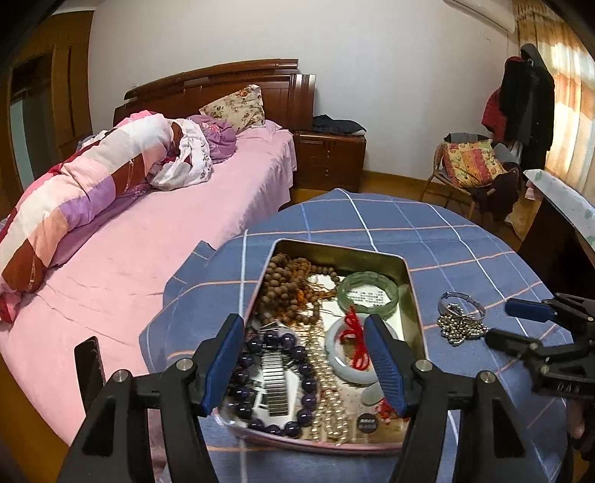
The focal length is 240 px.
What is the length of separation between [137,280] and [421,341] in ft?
1.78

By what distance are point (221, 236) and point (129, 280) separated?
0.872 feet

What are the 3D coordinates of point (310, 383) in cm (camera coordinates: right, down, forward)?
(1.0, 11.0, 15.8)

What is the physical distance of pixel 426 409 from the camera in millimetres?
48

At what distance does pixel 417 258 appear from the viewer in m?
0.31

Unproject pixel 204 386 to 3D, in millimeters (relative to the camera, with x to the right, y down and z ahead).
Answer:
(-31, 47, 62)

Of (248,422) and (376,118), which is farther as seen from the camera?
(376,118)

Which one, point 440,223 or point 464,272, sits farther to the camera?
point 440,223

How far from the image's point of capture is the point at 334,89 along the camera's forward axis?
166.9 centimetres

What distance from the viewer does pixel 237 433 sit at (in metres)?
0.11

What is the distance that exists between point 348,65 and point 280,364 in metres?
2.12

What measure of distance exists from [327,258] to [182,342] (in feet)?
0.59

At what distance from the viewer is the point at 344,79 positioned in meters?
1.60

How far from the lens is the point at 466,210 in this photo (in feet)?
3.82

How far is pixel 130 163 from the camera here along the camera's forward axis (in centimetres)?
65.4

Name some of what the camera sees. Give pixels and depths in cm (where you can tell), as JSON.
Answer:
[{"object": "pale green jade bangle", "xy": [368, 293]}, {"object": "pearl strand", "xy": [331, 398]}, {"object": "thin silver metal bangle", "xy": [462, 304]}, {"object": "counter", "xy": [376, 222], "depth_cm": 37.0}]

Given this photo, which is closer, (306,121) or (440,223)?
(440,223)

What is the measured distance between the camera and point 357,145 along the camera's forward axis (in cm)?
157.4
